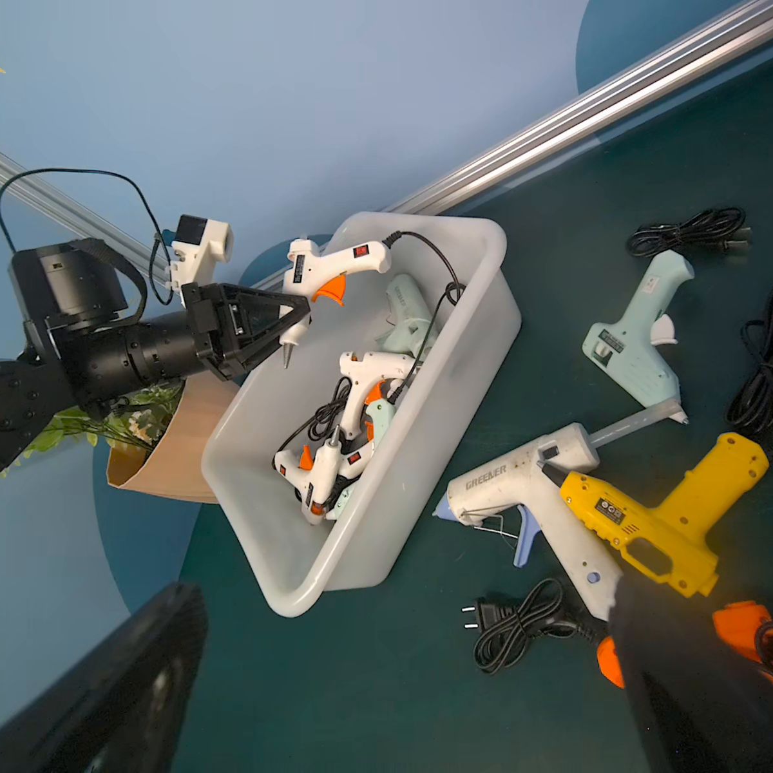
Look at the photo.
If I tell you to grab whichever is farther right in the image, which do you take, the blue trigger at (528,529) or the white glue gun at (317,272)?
the blue trigger
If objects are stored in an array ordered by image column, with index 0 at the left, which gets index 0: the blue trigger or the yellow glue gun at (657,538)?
the blue trigger
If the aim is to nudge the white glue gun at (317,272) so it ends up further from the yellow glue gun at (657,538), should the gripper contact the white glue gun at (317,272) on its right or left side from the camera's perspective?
right
